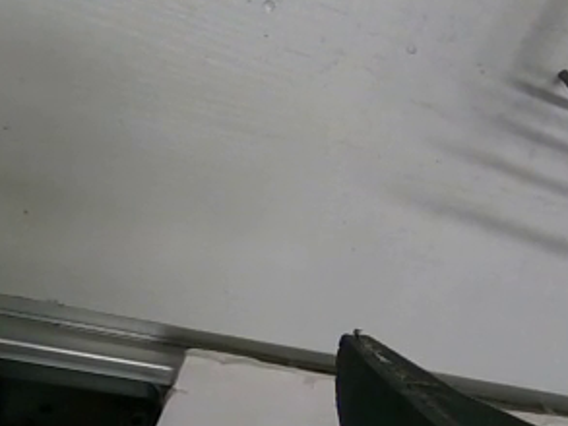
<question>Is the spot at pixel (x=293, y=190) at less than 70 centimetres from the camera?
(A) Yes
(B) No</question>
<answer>(A)</answer>
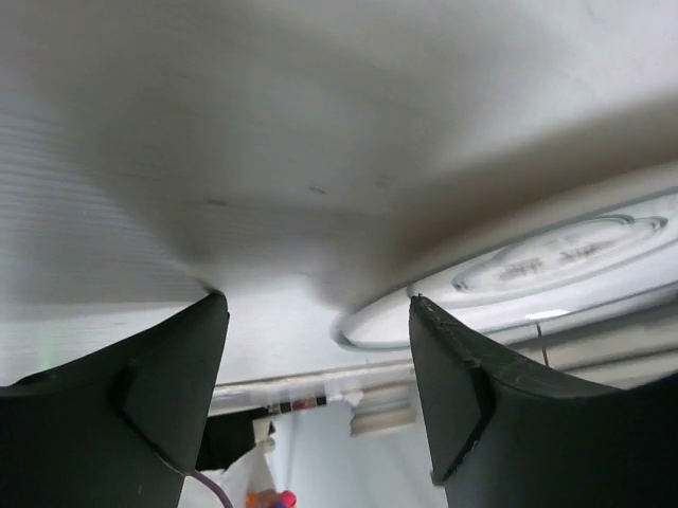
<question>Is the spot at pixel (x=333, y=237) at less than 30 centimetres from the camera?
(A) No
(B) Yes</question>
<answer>(B)</answer>
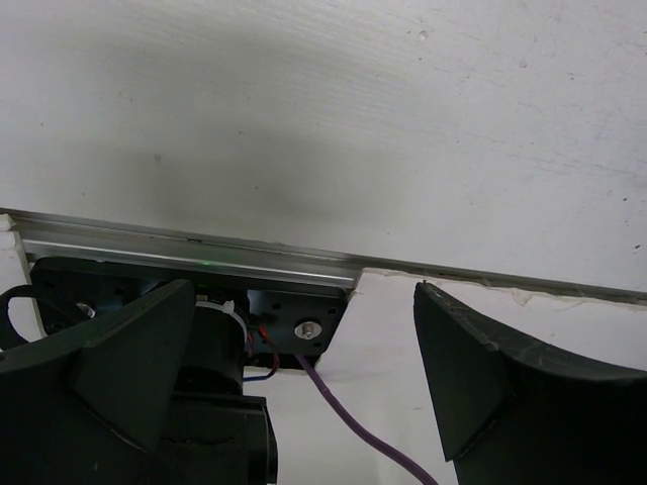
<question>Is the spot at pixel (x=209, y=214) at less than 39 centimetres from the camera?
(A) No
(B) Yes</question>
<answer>(B)</answer>
